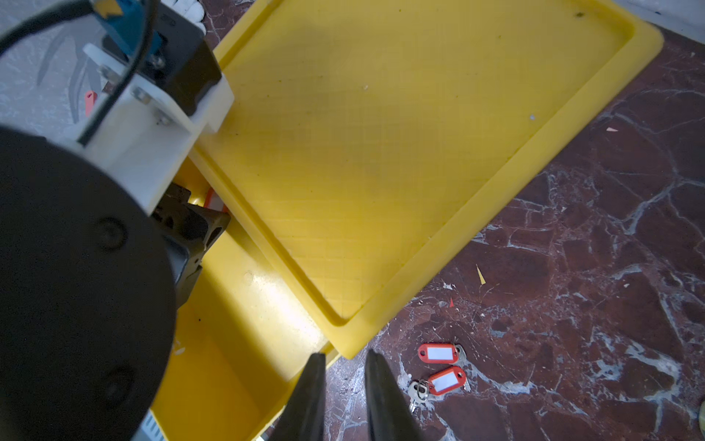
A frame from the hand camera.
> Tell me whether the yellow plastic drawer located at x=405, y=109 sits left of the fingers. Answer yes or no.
No
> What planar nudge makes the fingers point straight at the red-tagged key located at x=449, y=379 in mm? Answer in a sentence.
Move the gripper 132 millimeters right and 218 millimeters down.
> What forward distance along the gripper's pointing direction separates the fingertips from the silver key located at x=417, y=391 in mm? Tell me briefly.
134 millimeters forward.
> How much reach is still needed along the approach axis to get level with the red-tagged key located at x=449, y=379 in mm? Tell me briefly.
About 136 millimeters, forward only.
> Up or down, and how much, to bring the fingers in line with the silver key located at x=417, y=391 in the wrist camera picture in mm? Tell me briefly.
About 239 millimeters down.
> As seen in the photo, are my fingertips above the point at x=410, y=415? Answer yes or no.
Yes.
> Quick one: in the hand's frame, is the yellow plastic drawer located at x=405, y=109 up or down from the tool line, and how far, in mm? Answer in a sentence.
For the arm to point straight at the yellow plastic drawer located at x=405, y=109, its up/down shift in the end effector's frame is 79 millimeters up.
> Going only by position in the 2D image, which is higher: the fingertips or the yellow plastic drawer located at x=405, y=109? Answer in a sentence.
In the 2D image, the yellow plastic drawer located at x=405, y=109 appears higher than the fingertips.
